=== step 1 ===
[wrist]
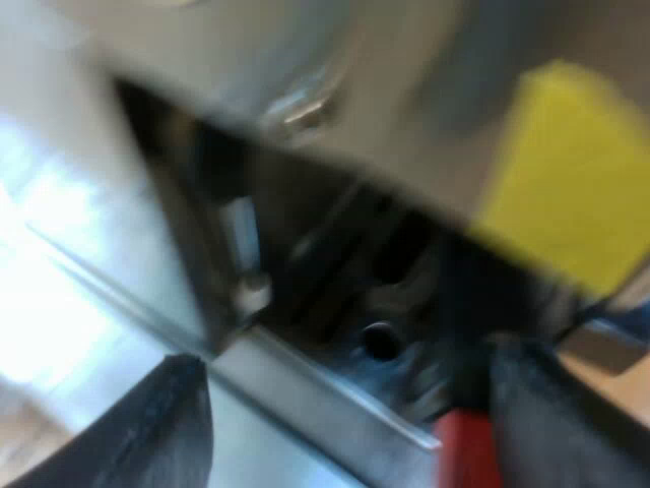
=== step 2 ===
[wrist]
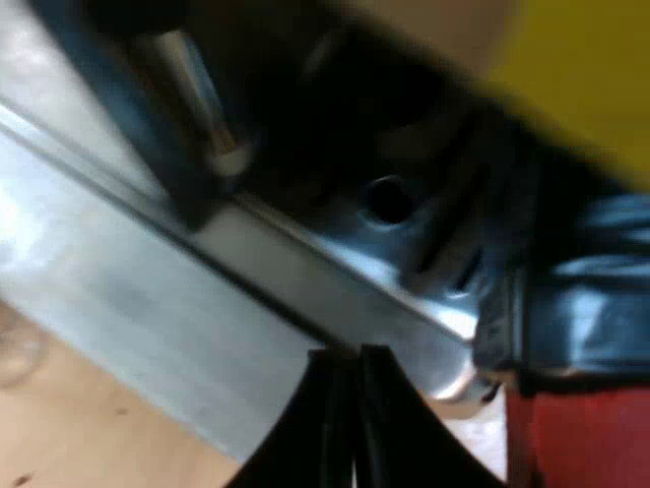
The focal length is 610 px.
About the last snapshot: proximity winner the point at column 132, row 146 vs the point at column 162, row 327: point at column 132, row 146
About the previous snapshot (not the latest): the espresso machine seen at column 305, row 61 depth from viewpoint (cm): 11.1
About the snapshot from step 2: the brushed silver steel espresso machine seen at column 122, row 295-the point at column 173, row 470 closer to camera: brushed silver steel espresso machine seen at column 122, row 295
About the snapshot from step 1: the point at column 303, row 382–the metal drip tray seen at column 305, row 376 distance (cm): 0.3
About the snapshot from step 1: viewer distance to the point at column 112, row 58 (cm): 14.4
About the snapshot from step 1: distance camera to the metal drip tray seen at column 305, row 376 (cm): 26.8
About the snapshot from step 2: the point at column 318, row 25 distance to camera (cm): 23.2
